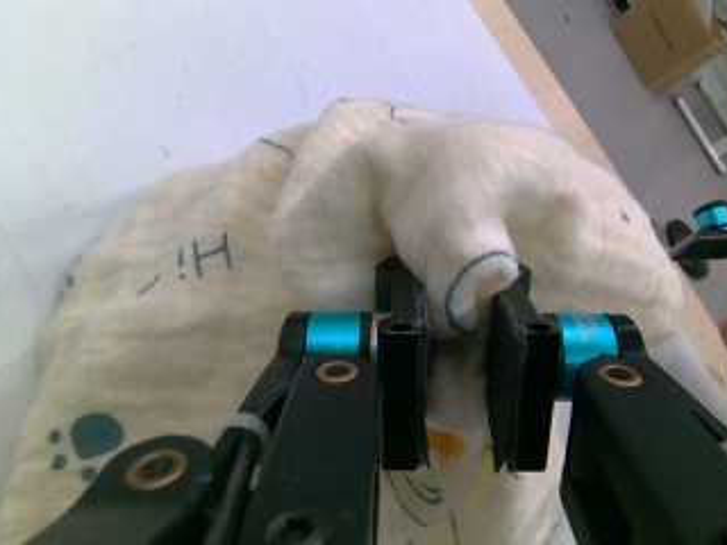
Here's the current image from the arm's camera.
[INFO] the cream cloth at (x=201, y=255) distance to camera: 123 mm
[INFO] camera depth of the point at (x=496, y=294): 89 mm
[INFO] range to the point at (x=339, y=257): 108 mm
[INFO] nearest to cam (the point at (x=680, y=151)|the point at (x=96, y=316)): the point at (x=96, y=316)
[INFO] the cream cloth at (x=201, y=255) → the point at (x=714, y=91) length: 4351 mm
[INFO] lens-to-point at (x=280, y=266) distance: 108 mm
